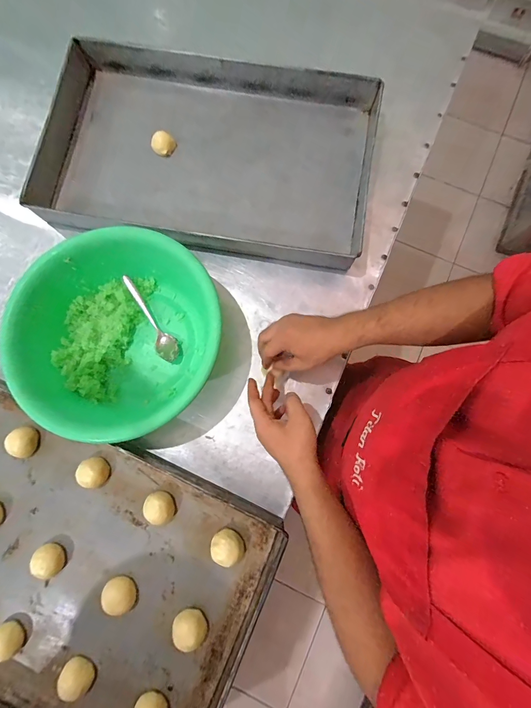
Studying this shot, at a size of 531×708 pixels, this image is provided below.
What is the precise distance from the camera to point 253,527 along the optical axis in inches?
19.76

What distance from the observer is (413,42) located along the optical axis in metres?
0.65

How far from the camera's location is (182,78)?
2.014 feet

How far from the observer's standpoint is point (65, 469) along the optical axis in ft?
1.72

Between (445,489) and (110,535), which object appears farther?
(110,535)

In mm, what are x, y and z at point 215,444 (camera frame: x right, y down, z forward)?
(-85, 153, 528)

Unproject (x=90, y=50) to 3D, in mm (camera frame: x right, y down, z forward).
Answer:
(-330, -572, 586)

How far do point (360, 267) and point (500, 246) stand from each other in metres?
1.27

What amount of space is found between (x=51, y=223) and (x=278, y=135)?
18.43 inches

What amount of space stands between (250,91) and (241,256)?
0.35 metres

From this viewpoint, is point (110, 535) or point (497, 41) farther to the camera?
point (497, 41)

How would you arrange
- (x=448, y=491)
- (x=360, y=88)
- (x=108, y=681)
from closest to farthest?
(x=448, y=491), (x=108, y=681), (x=360, y=88)

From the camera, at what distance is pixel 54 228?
586 mm

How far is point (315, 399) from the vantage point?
54.1 centimetres

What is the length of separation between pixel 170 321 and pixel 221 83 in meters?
0.49

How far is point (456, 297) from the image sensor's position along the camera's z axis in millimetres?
399

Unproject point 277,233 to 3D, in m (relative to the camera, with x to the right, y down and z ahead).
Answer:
(0.022, -0.231, 0.597)

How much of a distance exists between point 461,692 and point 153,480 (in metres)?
0.44

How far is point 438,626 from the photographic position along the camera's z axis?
21.4cm

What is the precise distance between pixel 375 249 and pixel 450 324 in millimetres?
251

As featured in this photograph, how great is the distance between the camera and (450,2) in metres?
1.48

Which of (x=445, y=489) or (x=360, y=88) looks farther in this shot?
(x=360, y=88)

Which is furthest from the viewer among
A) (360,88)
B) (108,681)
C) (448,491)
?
(360,88)
